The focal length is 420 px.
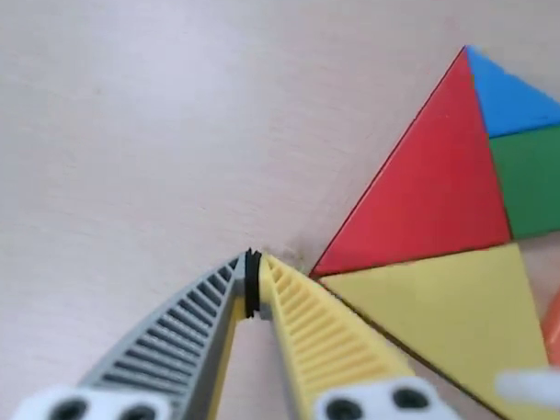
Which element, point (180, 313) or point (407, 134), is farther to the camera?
point (407, 134)

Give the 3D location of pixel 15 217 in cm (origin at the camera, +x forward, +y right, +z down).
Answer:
(15.0, -9.5, 0.3)

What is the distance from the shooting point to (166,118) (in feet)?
0.509

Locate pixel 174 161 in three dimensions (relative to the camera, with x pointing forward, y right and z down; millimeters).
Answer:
(153, -39, -18)

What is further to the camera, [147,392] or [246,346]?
[246,346]

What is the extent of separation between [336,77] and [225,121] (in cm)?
4.5

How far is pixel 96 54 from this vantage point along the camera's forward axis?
15.8 centimetres

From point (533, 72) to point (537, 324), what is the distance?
9.4 centimetres

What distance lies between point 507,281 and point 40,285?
0.521ft

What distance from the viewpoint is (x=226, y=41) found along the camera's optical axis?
15.9cm

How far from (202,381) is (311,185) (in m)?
0.085

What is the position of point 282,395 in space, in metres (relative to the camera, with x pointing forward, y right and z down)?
(0.142, 0.001, 0.062)

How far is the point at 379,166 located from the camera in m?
0.152

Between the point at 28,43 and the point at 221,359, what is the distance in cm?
14.3

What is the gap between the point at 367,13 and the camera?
162 millimetres

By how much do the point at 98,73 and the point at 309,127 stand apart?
0.270ft

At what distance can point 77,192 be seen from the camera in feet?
0.496

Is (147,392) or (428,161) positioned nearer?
(147,392)

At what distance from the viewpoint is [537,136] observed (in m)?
0.146

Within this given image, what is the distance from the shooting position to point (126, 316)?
14.5 cm

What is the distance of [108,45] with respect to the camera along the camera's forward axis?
15.8cm
